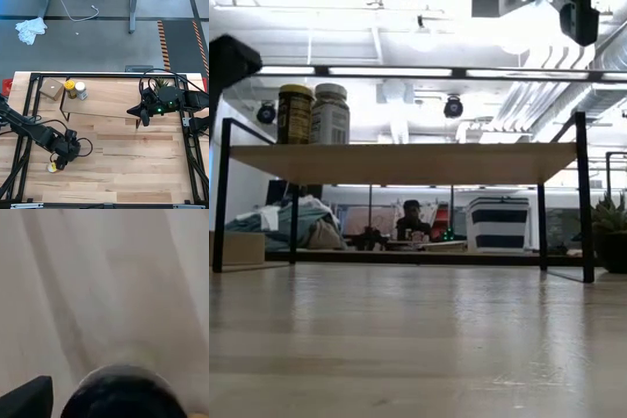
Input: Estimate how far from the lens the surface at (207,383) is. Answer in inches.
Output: Around 7.8 inches.
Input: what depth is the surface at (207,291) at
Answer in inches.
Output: Around 7.8 inches.
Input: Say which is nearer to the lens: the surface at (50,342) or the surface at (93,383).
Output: The surface at (93,383).
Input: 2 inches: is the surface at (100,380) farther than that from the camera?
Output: Yep.
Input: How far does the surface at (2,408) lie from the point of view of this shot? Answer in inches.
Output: Around 3.0 inches.
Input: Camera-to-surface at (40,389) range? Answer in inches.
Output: Around 3.6 inches.
